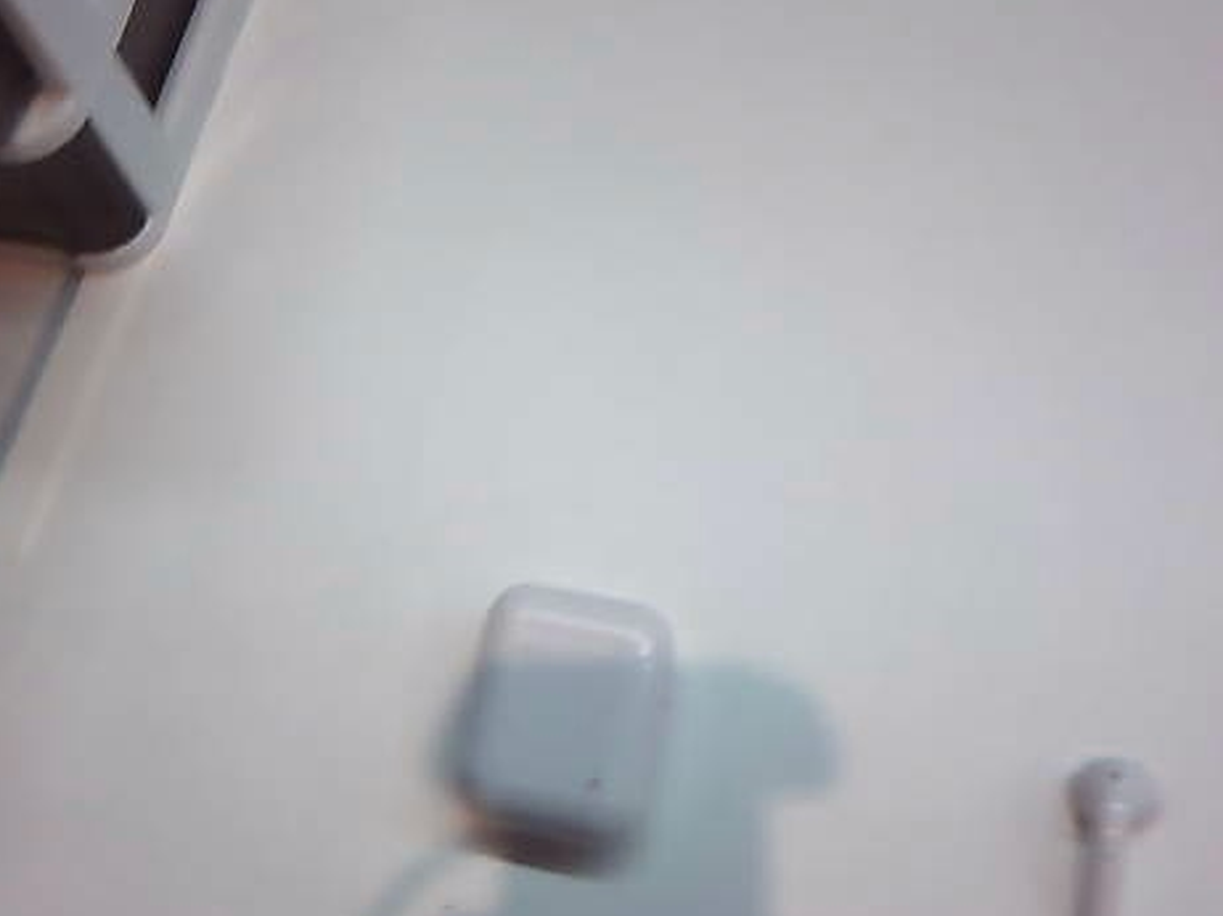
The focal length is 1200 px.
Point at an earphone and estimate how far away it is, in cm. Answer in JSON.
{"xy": [1102, 867], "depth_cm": 25.7}
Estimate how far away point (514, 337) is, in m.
0.32
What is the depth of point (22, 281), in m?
0.35
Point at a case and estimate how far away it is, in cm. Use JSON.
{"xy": [562, 716], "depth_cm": 26.1}
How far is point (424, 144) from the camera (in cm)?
35.0
